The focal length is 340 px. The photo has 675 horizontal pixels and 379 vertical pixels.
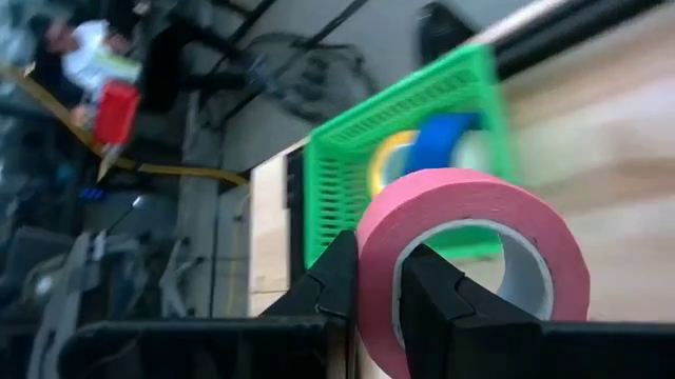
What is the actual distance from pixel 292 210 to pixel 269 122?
1936 mm

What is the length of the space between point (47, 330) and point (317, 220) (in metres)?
0.689

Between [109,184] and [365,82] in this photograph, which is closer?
[365,82]

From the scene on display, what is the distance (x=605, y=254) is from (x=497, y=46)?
0.440 ft

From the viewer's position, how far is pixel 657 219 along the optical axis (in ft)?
0.521

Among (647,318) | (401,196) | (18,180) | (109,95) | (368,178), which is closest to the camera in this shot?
(401,196)

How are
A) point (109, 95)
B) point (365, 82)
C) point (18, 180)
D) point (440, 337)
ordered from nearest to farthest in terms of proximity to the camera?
point (440, 337), point (365, 82), point (109, 95), point (18, 180)

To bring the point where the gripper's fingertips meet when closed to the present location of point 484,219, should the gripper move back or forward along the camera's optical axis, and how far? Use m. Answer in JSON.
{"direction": "back", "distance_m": 0.027}

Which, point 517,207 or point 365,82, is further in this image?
point 365,82

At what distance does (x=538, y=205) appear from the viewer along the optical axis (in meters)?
0.081

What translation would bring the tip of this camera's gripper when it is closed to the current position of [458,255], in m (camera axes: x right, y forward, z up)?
(0.063, 0.100, -0.020)

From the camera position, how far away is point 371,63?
153.3 cm

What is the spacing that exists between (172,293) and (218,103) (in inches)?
62.96

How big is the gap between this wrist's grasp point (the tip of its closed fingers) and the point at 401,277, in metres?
0.025

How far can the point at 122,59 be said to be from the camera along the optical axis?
186.1 centimetres

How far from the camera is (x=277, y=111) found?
2118 millimetres

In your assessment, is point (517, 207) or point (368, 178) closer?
point (517, 207)

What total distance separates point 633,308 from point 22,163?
3278mm

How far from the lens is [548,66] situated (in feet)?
0.676

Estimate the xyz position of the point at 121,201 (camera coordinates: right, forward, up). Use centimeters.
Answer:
(-182.0, 283.0, -7.6)

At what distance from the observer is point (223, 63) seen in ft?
8.938

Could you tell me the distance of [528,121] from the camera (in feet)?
0.688

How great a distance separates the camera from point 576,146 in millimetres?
189

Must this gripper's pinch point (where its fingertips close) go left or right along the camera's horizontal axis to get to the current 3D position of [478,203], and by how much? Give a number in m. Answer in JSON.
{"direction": "right", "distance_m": 0.023}

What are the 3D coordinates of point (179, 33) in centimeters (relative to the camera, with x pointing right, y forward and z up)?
(-111.9, 236.9, 111.7)

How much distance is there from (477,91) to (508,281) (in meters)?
0.139

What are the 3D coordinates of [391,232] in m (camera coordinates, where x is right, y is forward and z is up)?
(0.013, 0.084, -0.010)
